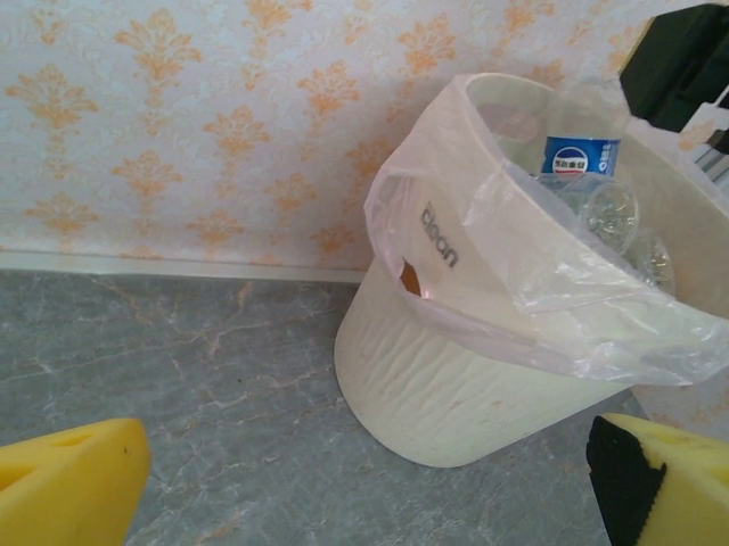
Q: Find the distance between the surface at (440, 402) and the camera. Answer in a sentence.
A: The range from the camera to the surface at (440, 402) is 362 mm.
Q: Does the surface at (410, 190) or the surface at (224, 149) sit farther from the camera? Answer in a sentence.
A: For the surface at (410, 190) versus the surface at (224, 149), the deeper object is the surface at (224, 149).
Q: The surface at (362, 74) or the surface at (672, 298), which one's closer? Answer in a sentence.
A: Checking the surface at (672, 298) against the surface at (362, 74), the one with less depth is the surface at (672, 298).
